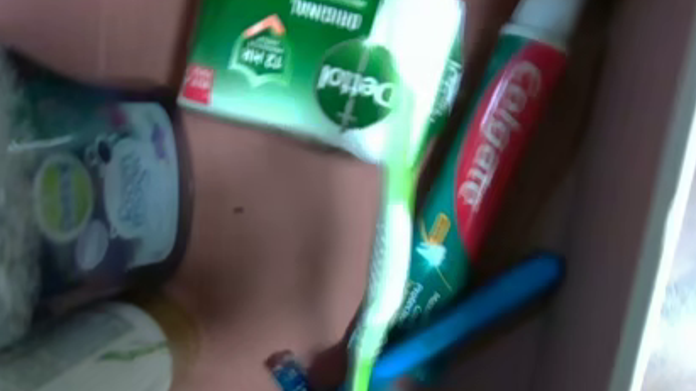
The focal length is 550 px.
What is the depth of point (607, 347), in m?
0.12
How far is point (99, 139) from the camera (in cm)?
16.2
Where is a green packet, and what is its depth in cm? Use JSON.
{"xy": [292, 68], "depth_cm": 18.2}
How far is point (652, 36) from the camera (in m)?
0.13
